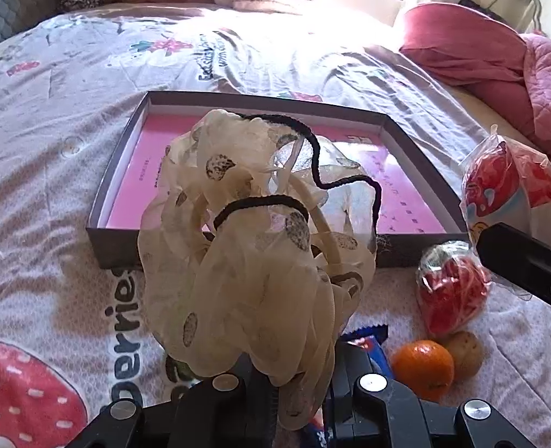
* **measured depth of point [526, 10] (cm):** 215.3
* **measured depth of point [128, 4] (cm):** 90.4
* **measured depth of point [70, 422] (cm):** 12.2
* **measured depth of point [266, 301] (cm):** 7.2
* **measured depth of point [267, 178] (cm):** 7.8
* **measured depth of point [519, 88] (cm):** 63.8
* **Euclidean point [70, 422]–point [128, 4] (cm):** 123.4
